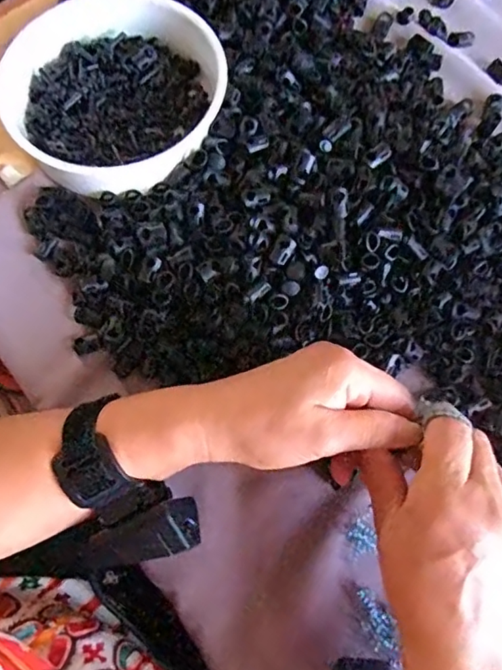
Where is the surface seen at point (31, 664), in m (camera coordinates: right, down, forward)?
(-0.100, 0.151, 0.227)

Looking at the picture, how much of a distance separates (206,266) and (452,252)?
0.169 m

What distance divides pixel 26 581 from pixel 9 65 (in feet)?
1.227

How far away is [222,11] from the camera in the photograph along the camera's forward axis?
1.442 ft

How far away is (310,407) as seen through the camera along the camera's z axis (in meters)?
0.270

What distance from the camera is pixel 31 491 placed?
0.283 meters

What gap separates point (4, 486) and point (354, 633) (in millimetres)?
233

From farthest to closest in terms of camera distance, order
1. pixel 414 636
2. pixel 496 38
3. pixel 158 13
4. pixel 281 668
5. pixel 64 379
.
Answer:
pixel 496 38 > pixel 158 13 > pixel 64 379 > pixel 281 668 > pixel 414 636

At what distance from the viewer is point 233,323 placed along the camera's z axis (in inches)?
14.11

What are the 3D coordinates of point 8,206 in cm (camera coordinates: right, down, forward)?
(-18.6, -9.8, 39.9)

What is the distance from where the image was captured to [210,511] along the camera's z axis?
338 millimetres

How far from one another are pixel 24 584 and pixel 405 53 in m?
0.502

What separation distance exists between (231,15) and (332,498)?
382 millimetres

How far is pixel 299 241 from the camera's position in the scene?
1.189ft

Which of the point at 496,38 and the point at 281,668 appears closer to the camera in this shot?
the point at 281,668

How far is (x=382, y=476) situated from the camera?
29.5cm

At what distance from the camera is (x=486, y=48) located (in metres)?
0.461

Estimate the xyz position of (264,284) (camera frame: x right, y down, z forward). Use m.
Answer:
(0.008, -0.033, 0.357)

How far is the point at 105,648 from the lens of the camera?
0.319 m

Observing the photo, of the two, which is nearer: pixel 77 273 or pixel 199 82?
pixel 77 273

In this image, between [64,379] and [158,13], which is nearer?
[64,379]

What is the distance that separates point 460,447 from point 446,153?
214 millimetres

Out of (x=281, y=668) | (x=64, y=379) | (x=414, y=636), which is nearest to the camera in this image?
(x=414, y=636)
